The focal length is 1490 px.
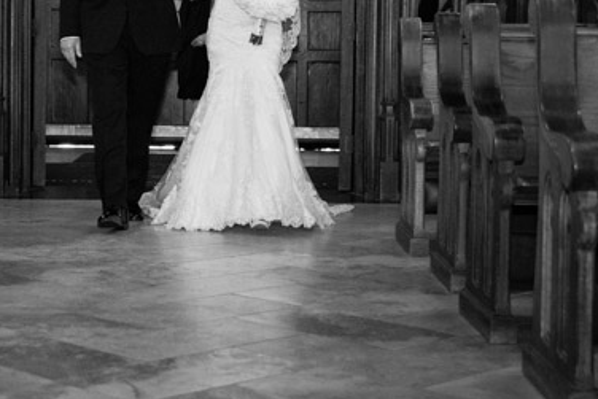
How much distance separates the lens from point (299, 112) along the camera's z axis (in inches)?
422

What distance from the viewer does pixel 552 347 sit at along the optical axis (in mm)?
3793

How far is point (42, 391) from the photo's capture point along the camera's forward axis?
3.65 m

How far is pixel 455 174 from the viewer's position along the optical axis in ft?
17.6

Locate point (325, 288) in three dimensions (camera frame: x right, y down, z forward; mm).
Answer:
(90, 312, 5281)

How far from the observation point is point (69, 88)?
35.2 ft

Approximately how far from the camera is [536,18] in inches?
146

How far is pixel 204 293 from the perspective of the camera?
16.8ft

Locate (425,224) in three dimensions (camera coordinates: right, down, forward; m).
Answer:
(0.55, 0.11, 6.62)

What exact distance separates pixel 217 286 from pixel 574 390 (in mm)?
1948

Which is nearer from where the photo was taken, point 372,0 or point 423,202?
point 423,202

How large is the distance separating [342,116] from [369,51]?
0.44 m

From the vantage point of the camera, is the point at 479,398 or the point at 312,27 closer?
the point at 479,398

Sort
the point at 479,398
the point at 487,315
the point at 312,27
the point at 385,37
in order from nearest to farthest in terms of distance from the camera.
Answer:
the point at 479,398
the point at 487,315
the point at 385,37
the point at 312,27

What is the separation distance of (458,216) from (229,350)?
1342mm

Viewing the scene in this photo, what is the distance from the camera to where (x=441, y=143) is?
18.4ft

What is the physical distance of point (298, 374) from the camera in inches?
155

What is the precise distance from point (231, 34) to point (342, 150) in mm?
1544

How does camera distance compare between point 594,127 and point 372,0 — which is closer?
point 594,127

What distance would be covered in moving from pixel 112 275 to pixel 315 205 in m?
1.79

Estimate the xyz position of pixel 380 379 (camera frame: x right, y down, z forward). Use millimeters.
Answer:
(210, 464, 3917)

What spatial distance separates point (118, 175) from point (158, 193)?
630 millimetres

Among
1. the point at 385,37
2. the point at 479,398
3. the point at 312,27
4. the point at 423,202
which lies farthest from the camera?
the point at 312,27
